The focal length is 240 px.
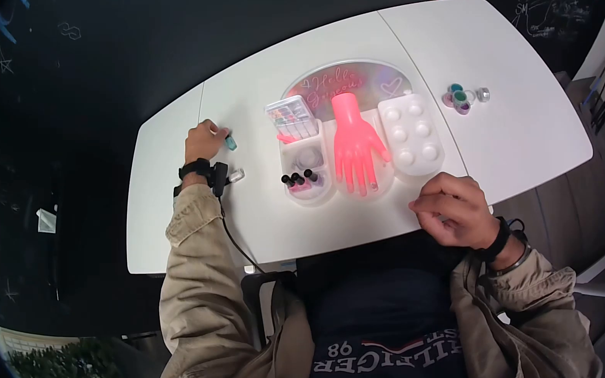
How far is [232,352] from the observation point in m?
0.240

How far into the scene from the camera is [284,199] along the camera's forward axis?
1.527 ft

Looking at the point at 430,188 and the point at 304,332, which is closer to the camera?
the point at 430,188

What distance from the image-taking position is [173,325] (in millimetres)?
269

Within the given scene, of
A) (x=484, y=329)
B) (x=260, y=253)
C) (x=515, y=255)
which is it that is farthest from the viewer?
(x=260, y=253)

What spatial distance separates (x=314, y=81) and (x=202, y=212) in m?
0.281

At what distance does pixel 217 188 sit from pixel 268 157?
0.127 meters

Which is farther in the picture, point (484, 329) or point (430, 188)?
point (430, 188)

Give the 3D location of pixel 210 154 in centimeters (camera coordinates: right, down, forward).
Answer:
(-19.1, -7.1, 45.9)

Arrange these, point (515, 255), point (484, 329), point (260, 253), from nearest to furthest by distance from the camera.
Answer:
point (484, 329), point (515, 255), point (260, 253)

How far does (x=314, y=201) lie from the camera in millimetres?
434

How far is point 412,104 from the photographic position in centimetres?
37.2

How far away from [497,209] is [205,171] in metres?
1.179

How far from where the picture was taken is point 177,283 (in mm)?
305

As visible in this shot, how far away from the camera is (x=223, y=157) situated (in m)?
0.540

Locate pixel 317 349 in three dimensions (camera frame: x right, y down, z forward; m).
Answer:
(0.016, 0.206, 0.251)

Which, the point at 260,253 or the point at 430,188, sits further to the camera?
the point at 260,253

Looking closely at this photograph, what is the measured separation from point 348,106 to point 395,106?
0.094 m

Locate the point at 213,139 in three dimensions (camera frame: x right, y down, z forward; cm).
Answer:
(-19.5, -10.6, 48.1)

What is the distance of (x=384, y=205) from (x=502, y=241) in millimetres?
211

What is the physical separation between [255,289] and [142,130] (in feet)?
2.593

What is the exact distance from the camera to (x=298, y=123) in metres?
0.407

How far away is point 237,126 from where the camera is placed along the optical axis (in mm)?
568
